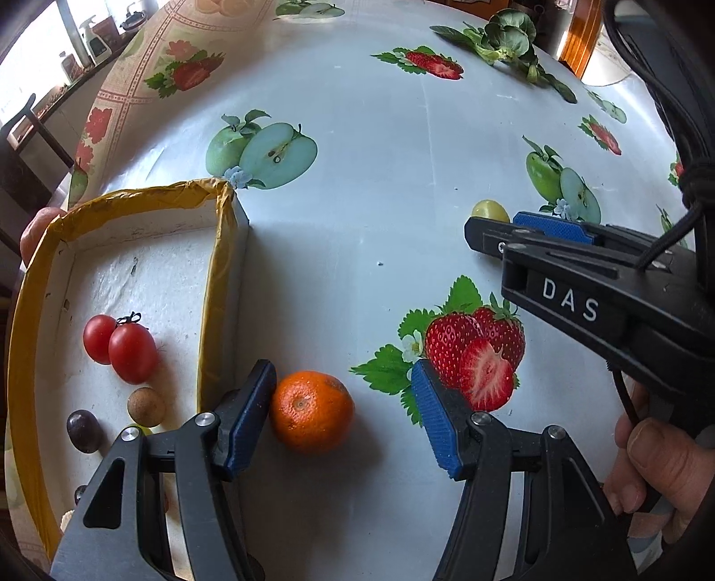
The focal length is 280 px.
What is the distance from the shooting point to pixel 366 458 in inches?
4.41

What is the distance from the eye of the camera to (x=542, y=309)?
63 millimetres

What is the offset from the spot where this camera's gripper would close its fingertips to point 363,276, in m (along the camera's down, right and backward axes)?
(-0.044, 0.011, -0.016)

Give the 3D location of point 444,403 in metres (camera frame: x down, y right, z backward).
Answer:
(0.037, 0.034, -0.082)

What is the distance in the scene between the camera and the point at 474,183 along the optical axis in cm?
16.3

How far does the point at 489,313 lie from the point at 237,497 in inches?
6.52

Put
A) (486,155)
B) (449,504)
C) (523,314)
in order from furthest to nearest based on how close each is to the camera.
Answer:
(486,155), (523,314), (449,504)

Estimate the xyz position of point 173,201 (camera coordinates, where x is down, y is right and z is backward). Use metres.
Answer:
(-0.058, -0.106, -0.142)

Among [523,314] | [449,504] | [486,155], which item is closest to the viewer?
[449,504]

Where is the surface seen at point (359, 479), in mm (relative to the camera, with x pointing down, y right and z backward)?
(87, 8, -108)

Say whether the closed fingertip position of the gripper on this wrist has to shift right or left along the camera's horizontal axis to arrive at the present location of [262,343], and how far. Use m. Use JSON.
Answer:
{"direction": "left", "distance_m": 0.041}

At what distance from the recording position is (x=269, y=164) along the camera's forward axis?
0.572ft

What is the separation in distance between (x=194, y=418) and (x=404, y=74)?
0.28m

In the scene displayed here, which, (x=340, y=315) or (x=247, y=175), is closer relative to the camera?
(x=340, y=315)

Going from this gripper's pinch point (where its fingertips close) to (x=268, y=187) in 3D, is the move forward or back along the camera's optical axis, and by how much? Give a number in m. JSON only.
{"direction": "forward", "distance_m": 0.040}

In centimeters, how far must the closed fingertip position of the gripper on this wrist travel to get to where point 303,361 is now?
2.0

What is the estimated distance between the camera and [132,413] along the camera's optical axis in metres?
0.10

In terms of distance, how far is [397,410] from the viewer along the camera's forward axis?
0.12 m

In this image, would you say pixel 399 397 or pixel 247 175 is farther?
pixel 247 175

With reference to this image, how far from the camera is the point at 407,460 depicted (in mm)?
111

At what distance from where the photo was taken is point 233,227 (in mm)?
133

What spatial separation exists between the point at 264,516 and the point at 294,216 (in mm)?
170

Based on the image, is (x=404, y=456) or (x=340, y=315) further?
(x=340, y=315)

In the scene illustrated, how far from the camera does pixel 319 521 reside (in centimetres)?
9.9

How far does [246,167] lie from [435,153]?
0.443 feet

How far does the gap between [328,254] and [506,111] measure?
0.724 ft

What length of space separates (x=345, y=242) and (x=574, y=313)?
4.82 inches
